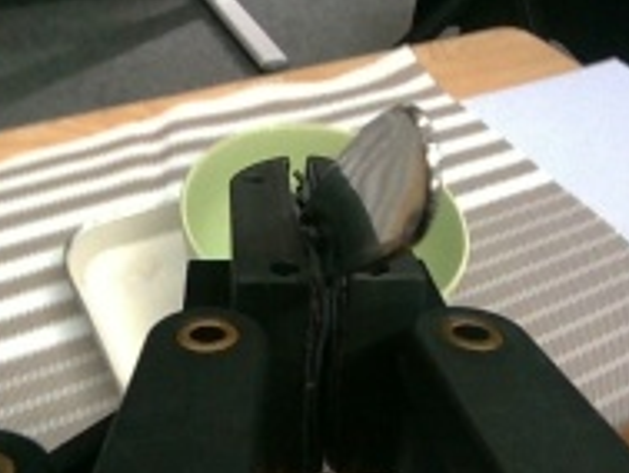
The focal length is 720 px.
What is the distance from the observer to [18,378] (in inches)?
11.69

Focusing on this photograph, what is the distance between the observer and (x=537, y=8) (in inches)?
57.32

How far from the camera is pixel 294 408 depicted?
8.1 cm

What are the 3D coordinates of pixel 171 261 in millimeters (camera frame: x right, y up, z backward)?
(-72, -12, -356)

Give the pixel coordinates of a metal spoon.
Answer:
[391, 184]

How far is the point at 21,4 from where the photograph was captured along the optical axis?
5.517ft

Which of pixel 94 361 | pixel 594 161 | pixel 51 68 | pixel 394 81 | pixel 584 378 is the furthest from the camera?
pixel 51 68

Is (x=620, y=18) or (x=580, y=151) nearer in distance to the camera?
(x=580, y=151)

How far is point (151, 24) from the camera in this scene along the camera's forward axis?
5.592 ft

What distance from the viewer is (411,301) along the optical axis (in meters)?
0.081

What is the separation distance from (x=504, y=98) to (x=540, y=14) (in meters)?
1.029

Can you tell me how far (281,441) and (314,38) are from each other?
1.739 m

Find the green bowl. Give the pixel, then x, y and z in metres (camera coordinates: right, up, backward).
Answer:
(447, 244), at (0.055, -0.003, -0.313)

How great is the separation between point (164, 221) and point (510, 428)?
1.044ft

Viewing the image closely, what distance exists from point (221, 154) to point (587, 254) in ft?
0.712

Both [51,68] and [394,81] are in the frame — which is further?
[51,68]

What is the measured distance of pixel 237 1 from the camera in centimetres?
182.6

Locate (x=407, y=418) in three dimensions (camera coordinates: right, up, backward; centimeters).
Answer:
(1.0, -1.9, -8.1)

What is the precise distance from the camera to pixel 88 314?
30.8 centimetres

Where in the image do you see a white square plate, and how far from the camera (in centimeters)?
[128, 278], 34.4 centimeters
